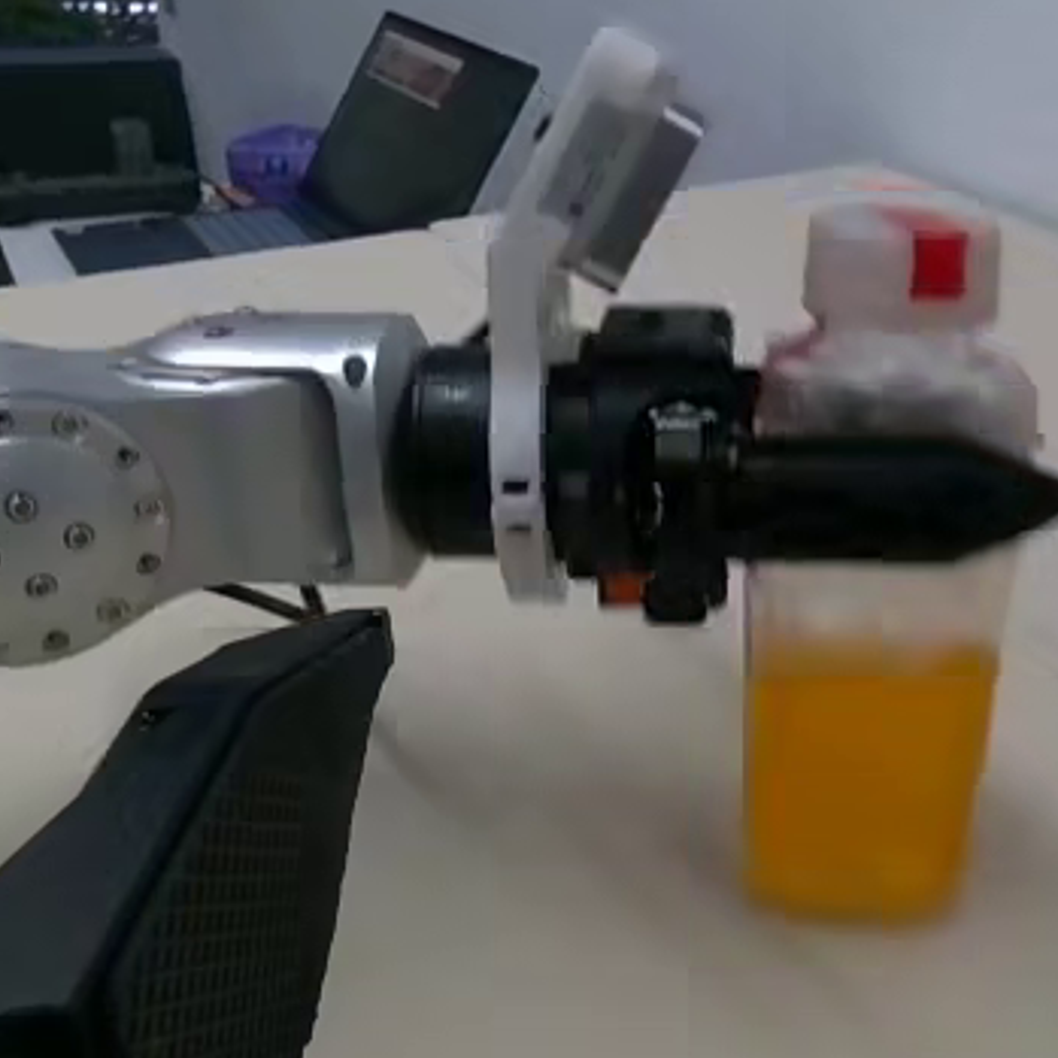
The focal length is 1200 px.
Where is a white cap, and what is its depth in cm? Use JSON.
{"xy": [892, 265], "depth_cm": 23.4}
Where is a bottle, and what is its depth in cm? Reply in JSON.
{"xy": [874, 659], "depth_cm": 25.5}
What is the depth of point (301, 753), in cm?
8.1
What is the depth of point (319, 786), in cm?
8.4
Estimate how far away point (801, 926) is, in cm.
29.1
